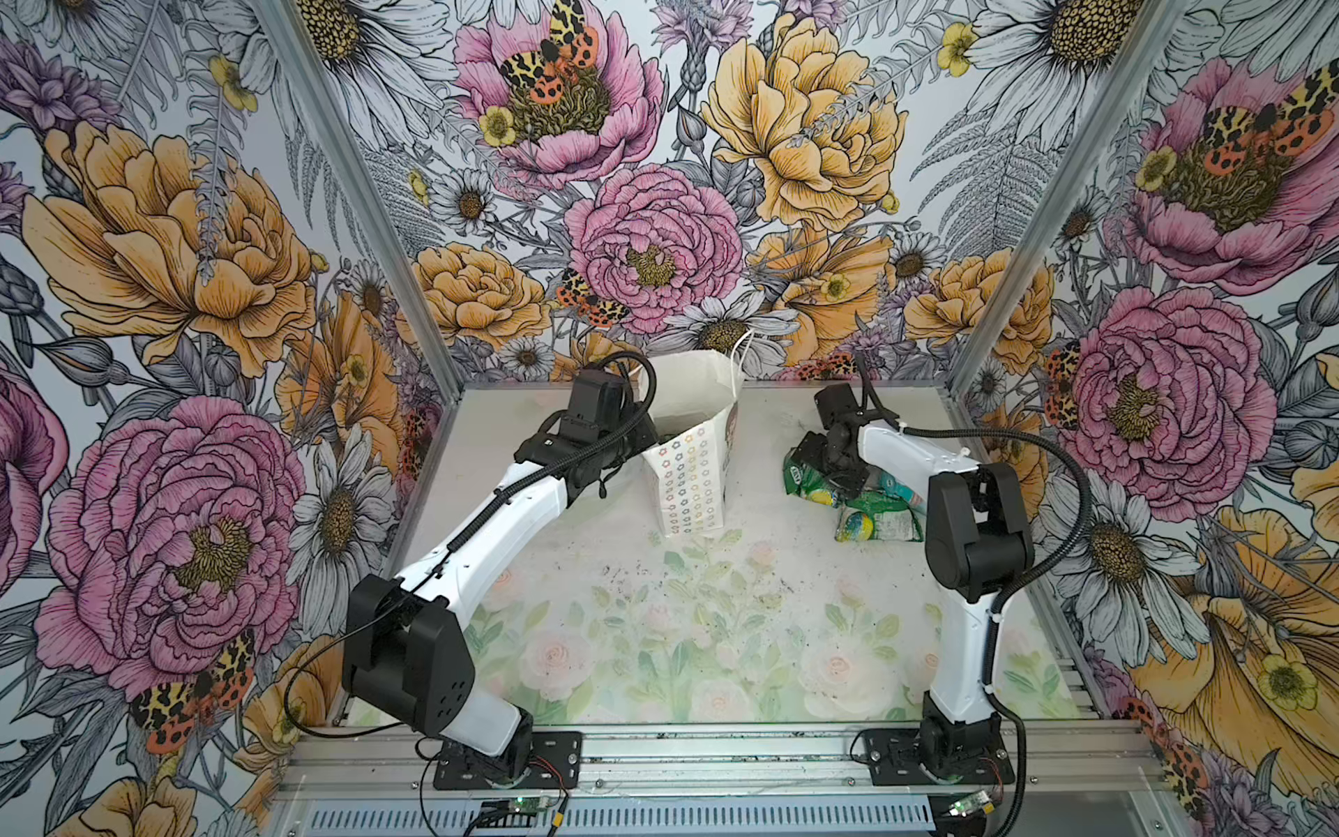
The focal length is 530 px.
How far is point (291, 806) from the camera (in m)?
0.726
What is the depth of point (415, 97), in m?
0.815
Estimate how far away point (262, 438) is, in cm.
70.9
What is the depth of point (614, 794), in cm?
73.1
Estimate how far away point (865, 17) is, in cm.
75.1
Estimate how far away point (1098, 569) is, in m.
0.869
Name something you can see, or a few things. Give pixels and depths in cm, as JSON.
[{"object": "aluminium front rail", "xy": [640, 780], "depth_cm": 74.7}]
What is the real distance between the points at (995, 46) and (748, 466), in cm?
76.8
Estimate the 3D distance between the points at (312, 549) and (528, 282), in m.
0.603
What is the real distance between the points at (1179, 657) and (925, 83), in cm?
90.2
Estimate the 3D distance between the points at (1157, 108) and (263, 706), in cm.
149.0
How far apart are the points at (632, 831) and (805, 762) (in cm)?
25.8
